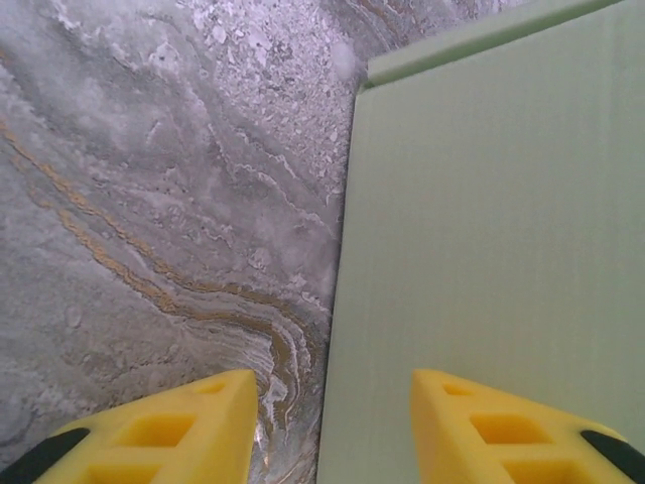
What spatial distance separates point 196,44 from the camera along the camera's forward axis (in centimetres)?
9.4

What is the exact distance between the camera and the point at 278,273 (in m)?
0.113

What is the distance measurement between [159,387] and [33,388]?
0.079 feet

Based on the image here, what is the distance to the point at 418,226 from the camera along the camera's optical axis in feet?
0.362

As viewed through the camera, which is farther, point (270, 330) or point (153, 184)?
point (270, 330)

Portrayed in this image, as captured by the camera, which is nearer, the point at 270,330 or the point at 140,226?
the point at 140,226

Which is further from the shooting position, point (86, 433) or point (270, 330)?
point (270, 330)

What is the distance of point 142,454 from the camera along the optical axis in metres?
0.058

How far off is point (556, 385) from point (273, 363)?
7.0 cm

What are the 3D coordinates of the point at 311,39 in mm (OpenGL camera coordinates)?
(-5, 63, -122)

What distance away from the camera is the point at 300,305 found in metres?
0.119

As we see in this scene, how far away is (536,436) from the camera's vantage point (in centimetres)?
6.5

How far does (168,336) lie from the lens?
3.53 inches

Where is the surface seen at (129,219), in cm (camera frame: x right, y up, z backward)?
(-4.2, 0.5, -8.3)

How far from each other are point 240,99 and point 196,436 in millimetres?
80

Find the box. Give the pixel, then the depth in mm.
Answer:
(494, 223), 96 mm

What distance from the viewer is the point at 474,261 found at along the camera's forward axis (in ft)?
0.321
